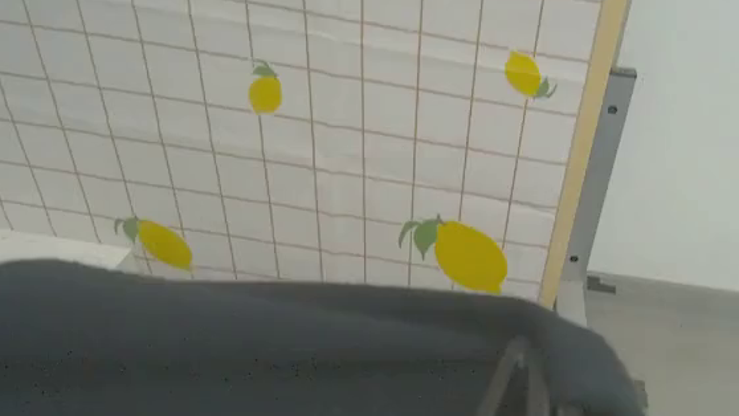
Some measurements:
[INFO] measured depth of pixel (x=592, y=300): 94 centimetres
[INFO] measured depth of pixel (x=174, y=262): 80 centimetres
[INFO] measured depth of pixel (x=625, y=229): 83 centimetres
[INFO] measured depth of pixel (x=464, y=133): 62 centimetres
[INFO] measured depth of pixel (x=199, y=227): 76 centimetres
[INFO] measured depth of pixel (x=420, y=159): 65 centimetres
